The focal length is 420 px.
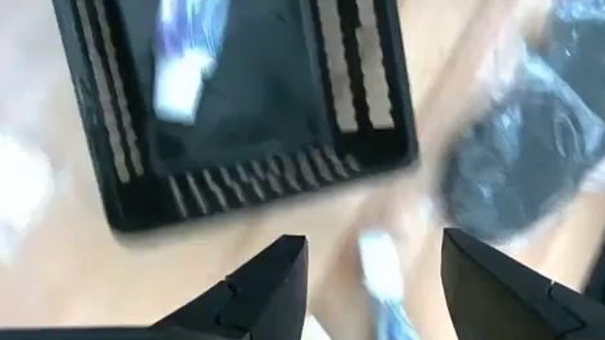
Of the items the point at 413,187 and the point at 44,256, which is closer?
the point at 44,256

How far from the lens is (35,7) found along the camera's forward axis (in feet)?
0.563

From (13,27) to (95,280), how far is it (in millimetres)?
106

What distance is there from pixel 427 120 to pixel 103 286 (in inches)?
7.27

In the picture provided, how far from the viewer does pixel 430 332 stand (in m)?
0.247

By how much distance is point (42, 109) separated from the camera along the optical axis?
17.5cm

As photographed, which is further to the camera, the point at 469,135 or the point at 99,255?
the point at 469,135

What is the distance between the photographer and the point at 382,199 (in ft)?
0.762

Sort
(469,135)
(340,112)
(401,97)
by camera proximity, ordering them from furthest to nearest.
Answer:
(469,135) → (340,112) → (401,97)

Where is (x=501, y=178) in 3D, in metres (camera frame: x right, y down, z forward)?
(0.116, 0.005, 0.237)

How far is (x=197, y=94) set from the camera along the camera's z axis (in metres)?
0.181

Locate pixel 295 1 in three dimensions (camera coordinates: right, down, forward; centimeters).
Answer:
(-0.3, -8.2, 20.4)

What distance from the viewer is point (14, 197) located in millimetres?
174

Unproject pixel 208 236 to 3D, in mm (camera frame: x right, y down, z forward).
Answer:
(-44, 31, 201)

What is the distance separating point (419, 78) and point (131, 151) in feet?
0.510

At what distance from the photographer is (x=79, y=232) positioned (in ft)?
0.598

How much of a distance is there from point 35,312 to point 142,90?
0.330ft

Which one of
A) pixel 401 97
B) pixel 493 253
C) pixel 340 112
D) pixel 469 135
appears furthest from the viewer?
pixel 469 135

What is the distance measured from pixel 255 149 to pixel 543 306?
154mm

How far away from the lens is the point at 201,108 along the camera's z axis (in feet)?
0.640

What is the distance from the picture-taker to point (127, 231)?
0.474ft

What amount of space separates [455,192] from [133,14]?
0.612 ft

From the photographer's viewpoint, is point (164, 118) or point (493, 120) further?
point (493, 120)
